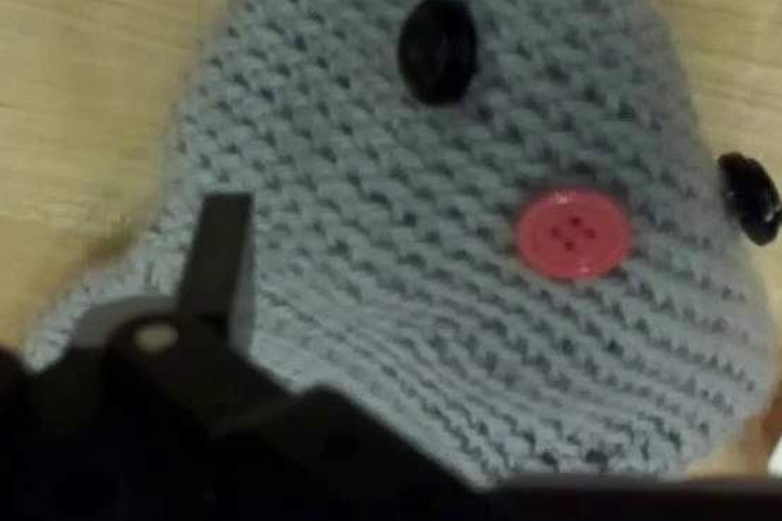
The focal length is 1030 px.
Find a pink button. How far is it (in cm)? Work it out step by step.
Location: (573, 232)
Endpoints: (515, 235), (630, 235)
Span in pixels = 630 - 515 = 115 px
Physical span ≈ 1.9 cm
Depth = focal length · physical span / span in pixels = 1030 · 1.9 / 115 = 17.0 cm
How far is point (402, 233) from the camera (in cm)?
18.7
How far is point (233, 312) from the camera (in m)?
0.124
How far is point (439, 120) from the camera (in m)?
0.180
